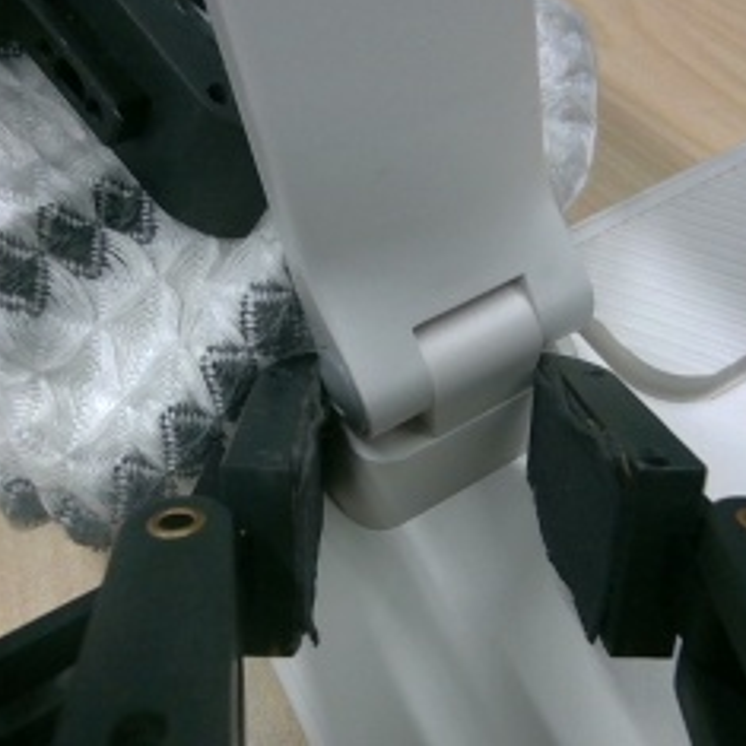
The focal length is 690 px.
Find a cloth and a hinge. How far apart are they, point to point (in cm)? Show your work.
Cloth: at (42, 284), depth ≈ 9.2 cm
Hinge: at (442, 379), depth ≈ 8.5 cm
Offset across the image ≈ 5.4 cm
Depth offset = 9.2 - 8.5 = 0.7 cm
Distance = sqrt(offset across the image^2 + depth offset^2) = sqrt(5.4^2 + 0.7^2) = 5.4 cm
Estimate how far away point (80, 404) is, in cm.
9.1
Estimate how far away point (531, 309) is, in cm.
8.7
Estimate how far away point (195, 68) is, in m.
0.083
